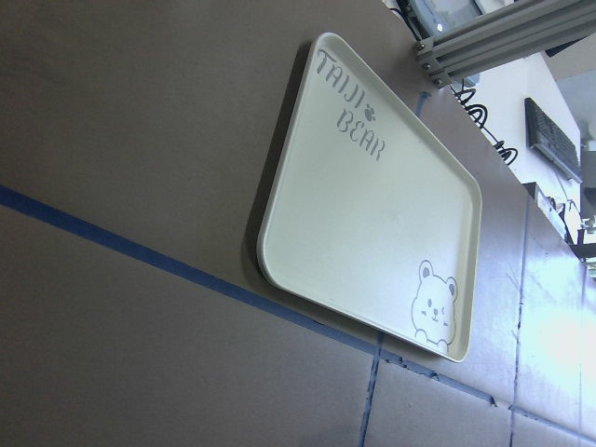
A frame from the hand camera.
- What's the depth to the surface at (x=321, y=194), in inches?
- about 16.4 in
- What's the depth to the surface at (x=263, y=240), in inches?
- about 13.7 in
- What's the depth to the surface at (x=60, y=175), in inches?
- about 10.1 in
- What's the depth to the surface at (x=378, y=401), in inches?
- about 17.6 in
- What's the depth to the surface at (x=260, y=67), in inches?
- about 14.8 in
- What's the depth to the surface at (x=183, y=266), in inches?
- about 12.1 in
